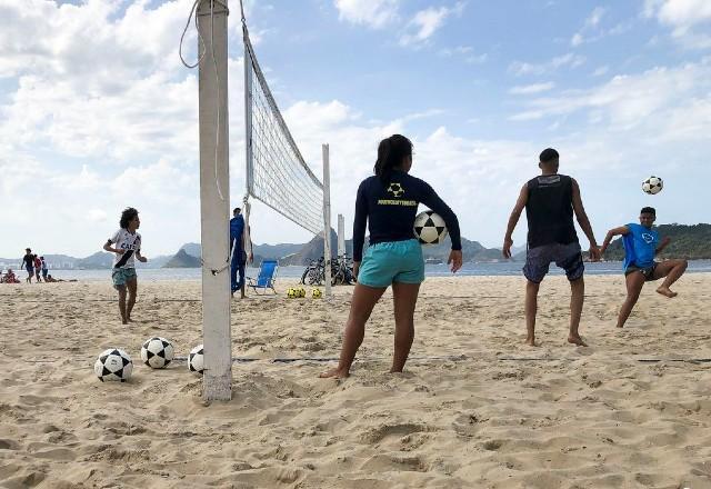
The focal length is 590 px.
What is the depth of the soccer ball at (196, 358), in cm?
380.3
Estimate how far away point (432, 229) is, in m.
3.57
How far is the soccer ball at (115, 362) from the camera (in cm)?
359.6
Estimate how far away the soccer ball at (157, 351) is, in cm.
403.1
